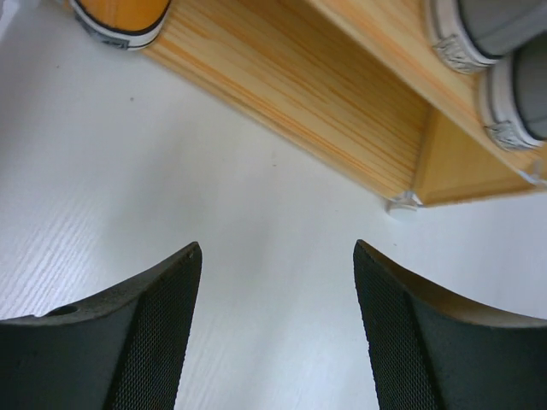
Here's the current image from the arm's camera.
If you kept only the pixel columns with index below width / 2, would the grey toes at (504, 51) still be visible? no
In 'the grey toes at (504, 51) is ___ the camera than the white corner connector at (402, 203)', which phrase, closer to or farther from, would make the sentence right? closer to
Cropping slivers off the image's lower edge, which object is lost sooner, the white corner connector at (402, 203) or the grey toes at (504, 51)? the white corner connector
